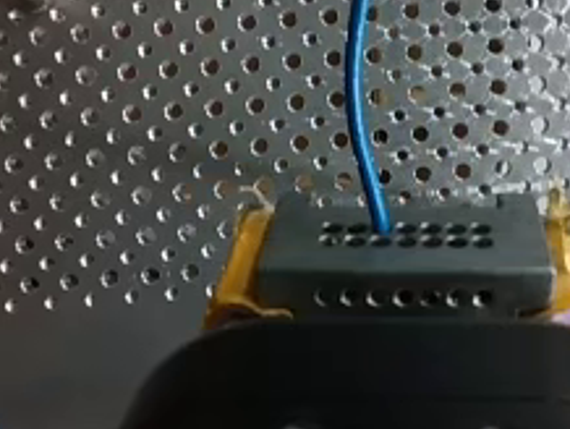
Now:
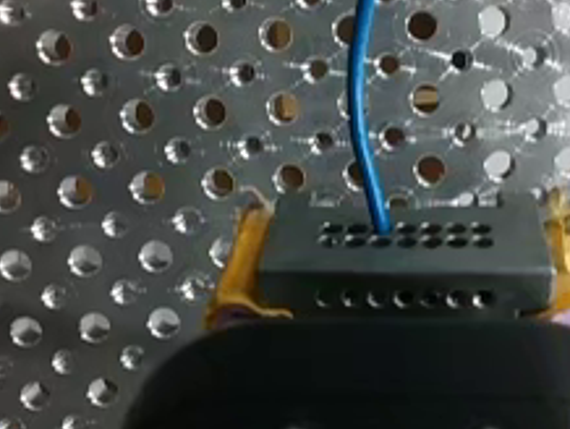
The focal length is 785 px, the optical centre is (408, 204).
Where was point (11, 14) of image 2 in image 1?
out of view
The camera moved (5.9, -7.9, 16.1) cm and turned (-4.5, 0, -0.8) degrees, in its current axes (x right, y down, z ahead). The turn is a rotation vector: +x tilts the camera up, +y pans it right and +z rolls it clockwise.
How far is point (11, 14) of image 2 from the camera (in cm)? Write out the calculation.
In image 1: out of view, so can't triangulate
Estimated depth: about 21.6 cm
